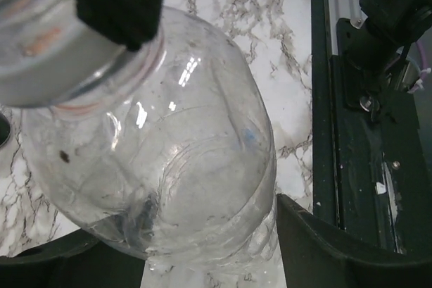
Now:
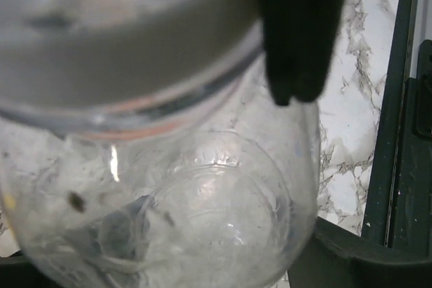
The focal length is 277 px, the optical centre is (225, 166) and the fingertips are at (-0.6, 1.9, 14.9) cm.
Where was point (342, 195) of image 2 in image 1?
[288, 179]
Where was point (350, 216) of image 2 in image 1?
[300, 199]
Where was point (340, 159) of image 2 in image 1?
[281, 143]
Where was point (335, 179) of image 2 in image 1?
[279, 164]
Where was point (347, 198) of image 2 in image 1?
[294, 181]
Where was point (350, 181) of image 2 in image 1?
[293, 164]
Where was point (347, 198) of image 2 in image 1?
[293, 181]
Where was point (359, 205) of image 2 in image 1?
[307, 186]
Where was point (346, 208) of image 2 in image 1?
[295, 192]
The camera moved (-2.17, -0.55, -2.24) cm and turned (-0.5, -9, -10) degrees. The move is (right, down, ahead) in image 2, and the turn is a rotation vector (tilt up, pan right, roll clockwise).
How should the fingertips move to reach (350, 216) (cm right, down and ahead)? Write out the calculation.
Same point in image 1: (300, 199)
Lens distortion: small
Corrected for the turn = (300, 199) rotated by (0.5, 9, 10) degrees = (342, 215)
Parallax in x = 342 - 350 = -8 px, too small to triangulate
Estimated depth ≈ 33.3 cm
Right of the camera ≈ 15.2 cm
Down from the camera ≈ 6.1 cm
From the fingertips = (right, down, depth) - fingertips = (15.2, 6.1, 33.3) - (-0.6, 1.9, 14.9) = (15.8, 4.2, 18.4) cm
Between the fingers? no
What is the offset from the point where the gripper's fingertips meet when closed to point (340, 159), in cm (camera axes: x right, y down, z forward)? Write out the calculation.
Same point in image 1: (281, 143)
Lens distortion: small
Corrected for the turn = (281, 143) rotated by (0.5, 9, 10) degrees = (332, 154)
Parallax in x = 332 - 340 = -8 px, too small to triangulate
Estimated depth ≈ 36.4 cm
Right of the camera ≈ 15.3 cm
Down from the camera ≈ -0.9 cm
From the fingertips = (right, down, depth) - fingertips = (15.3, -0.9, 36.4) - (-0.6, 1.9, 14.9) = (15.9, -2.8, 21.5) cm
Between the fingers? no
